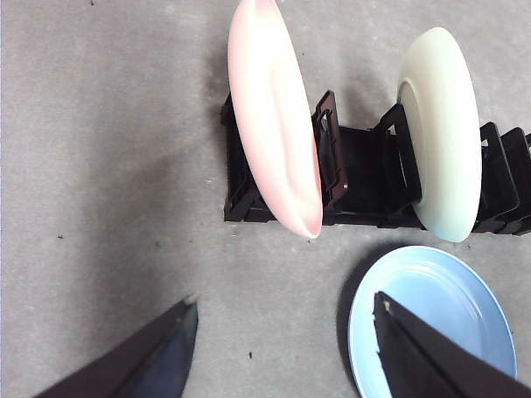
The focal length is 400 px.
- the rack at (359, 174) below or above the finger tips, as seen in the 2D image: Above.
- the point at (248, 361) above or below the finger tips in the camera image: Below.
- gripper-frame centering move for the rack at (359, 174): 3 in right, 2 in down.
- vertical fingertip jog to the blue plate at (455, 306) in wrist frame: 7 in down.
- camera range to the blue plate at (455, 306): 17 in.
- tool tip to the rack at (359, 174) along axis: 13 in.
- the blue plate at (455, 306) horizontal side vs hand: Right.
